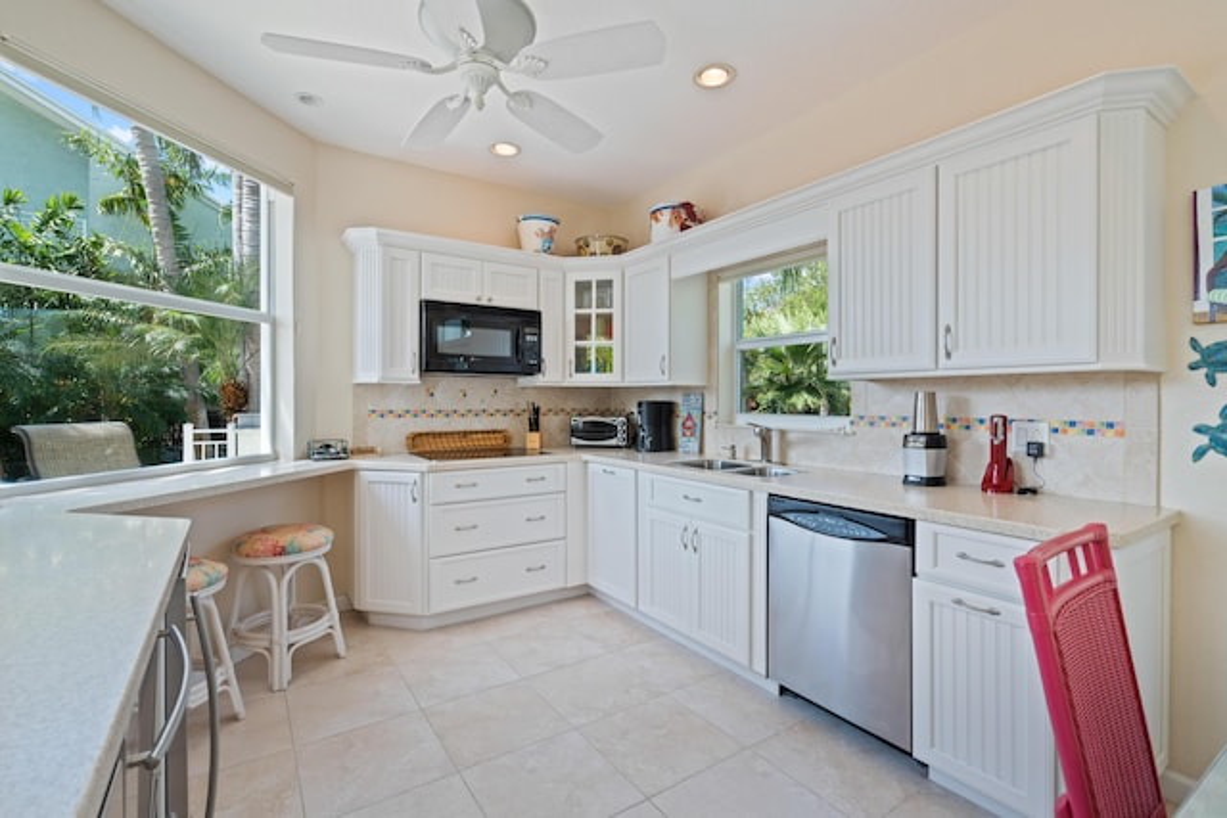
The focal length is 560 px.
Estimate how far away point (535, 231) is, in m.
3.68
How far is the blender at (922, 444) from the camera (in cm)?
222.7
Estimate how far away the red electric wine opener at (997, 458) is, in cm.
205.1
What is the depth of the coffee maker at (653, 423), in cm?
358.6
